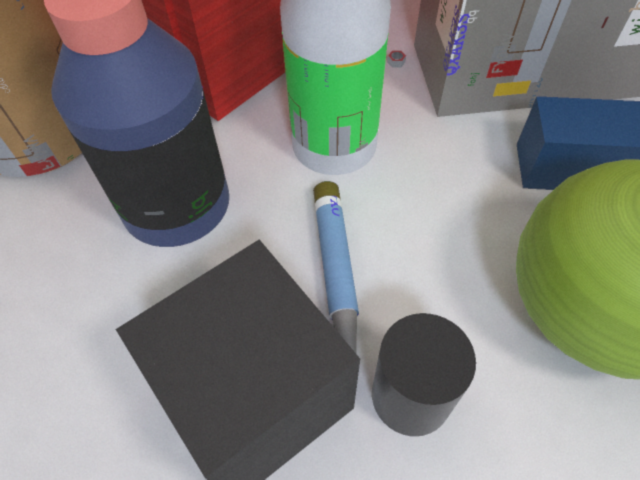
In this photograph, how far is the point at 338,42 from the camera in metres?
0.214

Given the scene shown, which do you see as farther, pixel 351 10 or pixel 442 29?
pixel 442 29

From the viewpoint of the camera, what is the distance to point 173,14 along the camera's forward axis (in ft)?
0.838

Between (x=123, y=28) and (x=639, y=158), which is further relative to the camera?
(x=639, y=158)

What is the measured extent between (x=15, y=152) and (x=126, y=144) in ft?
0.329

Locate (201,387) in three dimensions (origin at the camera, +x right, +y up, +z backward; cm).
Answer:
(-3.6, -4.5, -16.6)

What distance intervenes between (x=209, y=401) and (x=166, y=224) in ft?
0.346

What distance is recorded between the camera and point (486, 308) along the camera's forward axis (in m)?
0.241

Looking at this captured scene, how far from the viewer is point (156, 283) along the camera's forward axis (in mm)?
251

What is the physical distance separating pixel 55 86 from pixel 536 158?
21.0 centimetres

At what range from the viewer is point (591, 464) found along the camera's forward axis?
205mm

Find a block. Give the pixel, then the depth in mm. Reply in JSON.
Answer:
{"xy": [244, 366], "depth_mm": 169}

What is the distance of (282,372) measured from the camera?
16.8 cm

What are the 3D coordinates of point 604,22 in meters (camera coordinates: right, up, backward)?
(0.138, 0.106, -0.263)

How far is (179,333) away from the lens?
0.577 ft

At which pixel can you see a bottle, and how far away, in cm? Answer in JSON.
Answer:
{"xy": [139, 119], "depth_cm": 19.4}

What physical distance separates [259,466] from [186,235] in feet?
0.379

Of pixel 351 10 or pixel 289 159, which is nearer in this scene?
pixel 351 10

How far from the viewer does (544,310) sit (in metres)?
0.198
